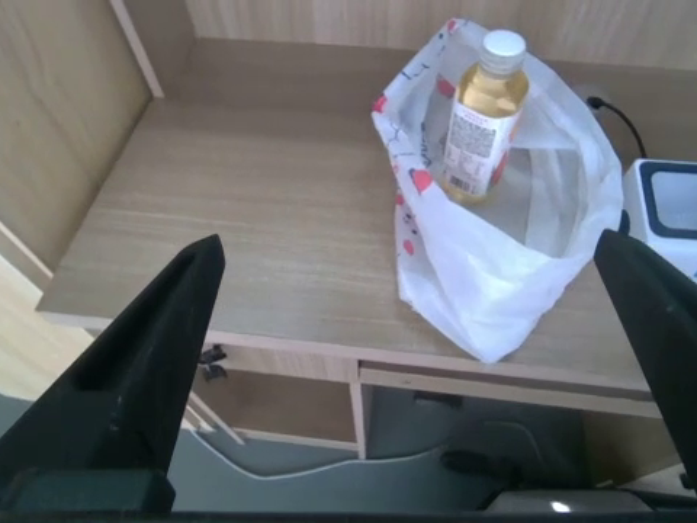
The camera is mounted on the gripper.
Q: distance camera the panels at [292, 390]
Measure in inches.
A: 38.1 inches
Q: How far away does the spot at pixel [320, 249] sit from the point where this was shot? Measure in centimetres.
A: 47.9 centimetres
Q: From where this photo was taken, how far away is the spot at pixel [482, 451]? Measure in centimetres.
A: 99.8 centimetres
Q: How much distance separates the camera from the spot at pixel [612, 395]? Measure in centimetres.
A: 49.3 centimetres
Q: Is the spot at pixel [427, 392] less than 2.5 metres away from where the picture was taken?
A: yes
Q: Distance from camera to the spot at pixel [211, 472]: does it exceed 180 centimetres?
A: no
